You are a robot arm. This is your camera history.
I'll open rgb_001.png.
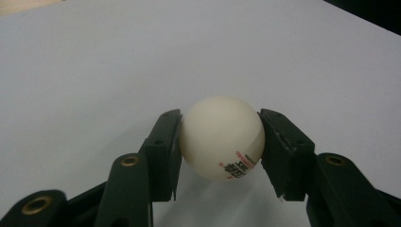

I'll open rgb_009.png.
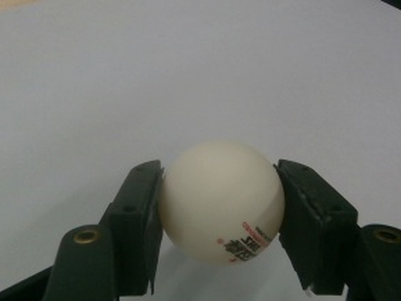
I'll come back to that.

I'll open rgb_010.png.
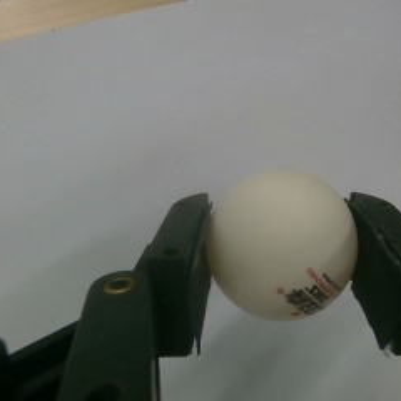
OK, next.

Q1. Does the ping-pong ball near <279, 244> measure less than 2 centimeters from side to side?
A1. No

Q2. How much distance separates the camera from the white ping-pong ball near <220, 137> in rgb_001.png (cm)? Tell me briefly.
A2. Roughly 7.0 centimeters from the viewpoint.

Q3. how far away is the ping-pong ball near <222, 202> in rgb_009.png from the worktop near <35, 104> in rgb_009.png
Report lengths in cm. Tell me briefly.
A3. Close to 15.0 centimeters.

